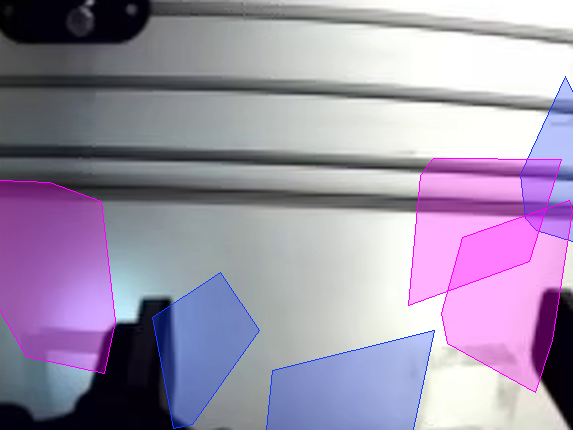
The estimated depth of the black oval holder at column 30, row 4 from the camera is 45.3 centimeters.
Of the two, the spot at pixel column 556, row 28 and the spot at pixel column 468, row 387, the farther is the spot at pixel column 468, row 387.
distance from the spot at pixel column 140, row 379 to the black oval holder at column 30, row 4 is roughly 38.9 centimeters
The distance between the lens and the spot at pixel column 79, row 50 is 48.1 centimeters.
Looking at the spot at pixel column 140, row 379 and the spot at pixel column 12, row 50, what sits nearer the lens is the spot at pixel column 140, row 379.
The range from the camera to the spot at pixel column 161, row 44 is 48.4 centimeters.
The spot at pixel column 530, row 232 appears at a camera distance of 53.9 centimeters.
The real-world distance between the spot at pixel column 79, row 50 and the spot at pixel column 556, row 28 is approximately 32.9 centimeters.
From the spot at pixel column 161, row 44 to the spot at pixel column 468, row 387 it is 35.5 centimeters.
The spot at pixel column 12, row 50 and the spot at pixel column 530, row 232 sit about 39.0 centimeters from each other.
